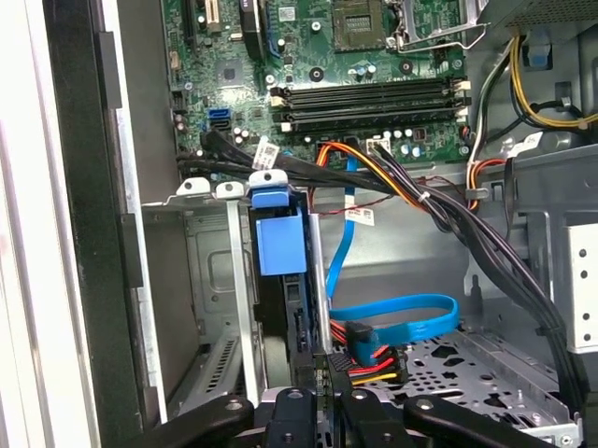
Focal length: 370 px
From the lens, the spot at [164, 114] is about 27.9 centimeters away.
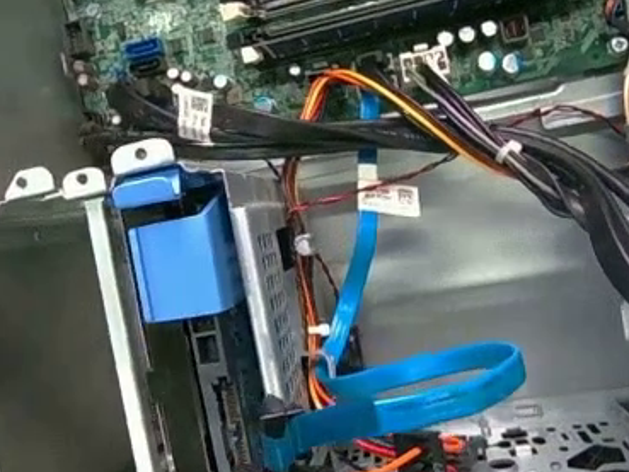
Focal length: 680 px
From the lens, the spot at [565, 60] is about 29.7 centimeters away.
